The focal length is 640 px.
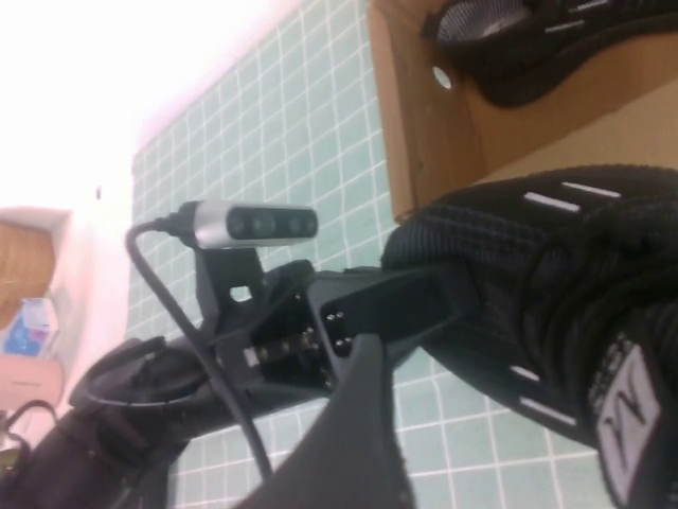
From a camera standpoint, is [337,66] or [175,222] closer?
[175,222]

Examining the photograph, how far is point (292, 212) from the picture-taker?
1.119ft

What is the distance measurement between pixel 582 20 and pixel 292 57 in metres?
0.496

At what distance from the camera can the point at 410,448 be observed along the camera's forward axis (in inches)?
23.99

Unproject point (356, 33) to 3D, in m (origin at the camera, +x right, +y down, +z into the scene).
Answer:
(0.025, -0.295, 0.812)

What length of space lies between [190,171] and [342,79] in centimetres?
36.6

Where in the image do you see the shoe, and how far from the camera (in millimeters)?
(551, 256), 244 millimeters

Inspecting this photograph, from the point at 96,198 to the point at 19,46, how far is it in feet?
1.374

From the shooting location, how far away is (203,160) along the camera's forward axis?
104.5 cm

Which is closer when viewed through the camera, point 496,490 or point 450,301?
point 450,301

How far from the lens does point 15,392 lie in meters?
1.160

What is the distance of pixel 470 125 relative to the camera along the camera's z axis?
1.946 feet

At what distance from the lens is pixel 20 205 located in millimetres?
1284

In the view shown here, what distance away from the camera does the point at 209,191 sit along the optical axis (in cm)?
100.8

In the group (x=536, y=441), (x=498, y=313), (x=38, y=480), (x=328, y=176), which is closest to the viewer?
(x=498, y=313)

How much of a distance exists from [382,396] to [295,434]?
0.653 meters

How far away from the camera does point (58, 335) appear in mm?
1274

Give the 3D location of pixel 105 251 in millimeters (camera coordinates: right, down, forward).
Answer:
(-423, -30, 1181)
